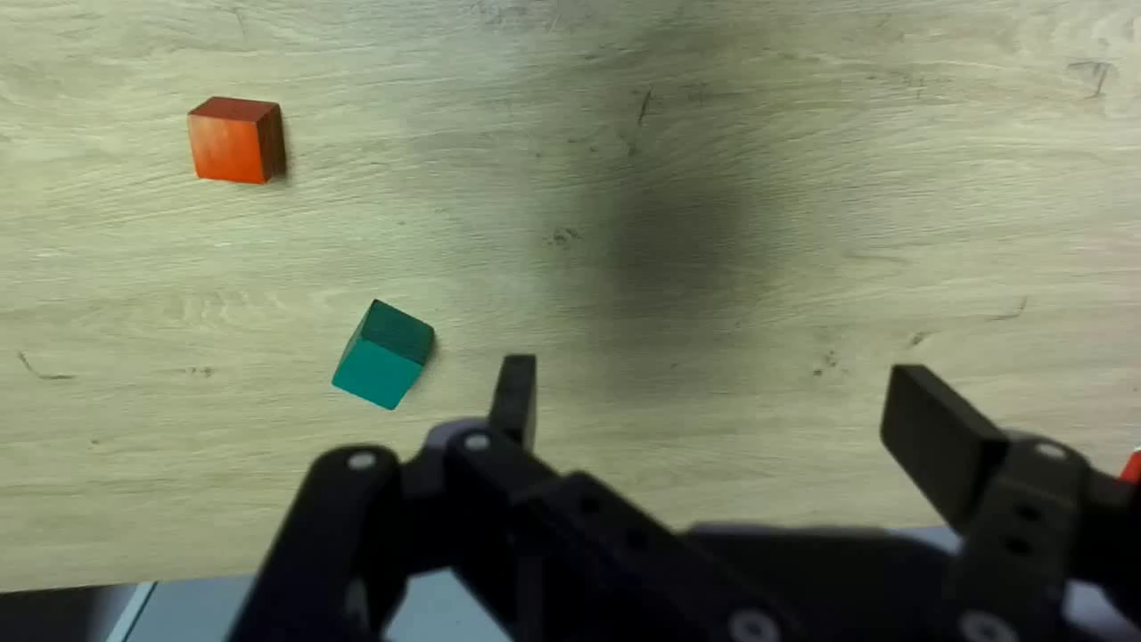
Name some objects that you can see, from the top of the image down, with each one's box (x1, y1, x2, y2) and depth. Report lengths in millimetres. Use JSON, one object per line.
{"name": "orange cube", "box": [188, 97, 286, 184], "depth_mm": 378}
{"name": "teal cube", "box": [332, 300, 434, 409], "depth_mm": 457}

